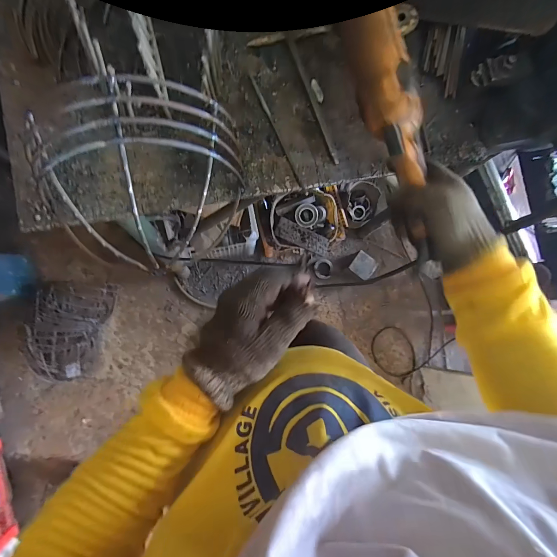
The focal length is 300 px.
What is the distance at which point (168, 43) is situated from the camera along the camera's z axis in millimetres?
438

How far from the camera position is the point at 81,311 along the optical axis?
43.61 inches

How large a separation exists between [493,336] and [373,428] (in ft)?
0.648

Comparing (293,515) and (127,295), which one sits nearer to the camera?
(293,515)

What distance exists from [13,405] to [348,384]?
55.28 inches

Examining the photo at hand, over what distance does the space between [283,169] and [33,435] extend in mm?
1358

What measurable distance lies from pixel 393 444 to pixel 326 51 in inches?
20.91

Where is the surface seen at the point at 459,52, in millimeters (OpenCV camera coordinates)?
(283, -353, 471)

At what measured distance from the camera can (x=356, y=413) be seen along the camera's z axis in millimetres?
266

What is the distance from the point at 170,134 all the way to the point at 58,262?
1.158 meters

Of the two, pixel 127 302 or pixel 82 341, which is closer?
pixel 82 341

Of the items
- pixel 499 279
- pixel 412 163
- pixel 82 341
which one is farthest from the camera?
pixel 82 341

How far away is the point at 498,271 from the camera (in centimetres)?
30.2

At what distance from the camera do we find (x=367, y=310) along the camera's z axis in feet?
4.471

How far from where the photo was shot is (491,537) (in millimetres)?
146

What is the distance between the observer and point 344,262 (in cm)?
127.1

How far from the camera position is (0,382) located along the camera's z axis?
43.67 inches

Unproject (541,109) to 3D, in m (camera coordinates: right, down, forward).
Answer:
(0.370, -0.237, 0.423)

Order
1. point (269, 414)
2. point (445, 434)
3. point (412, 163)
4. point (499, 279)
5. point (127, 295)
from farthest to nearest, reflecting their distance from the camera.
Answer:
point (127, 295) → point (412, 163) → point (499, 279) → point (269, 414) → point (445, 434)

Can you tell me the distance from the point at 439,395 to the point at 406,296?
1.400 ft

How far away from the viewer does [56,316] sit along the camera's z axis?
109.0 centimetres

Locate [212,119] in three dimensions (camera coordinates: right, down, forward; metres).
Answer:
(-0.073, -0.176, 0.333)

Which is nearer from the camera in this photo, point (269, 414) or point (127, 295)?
point (269, 414)
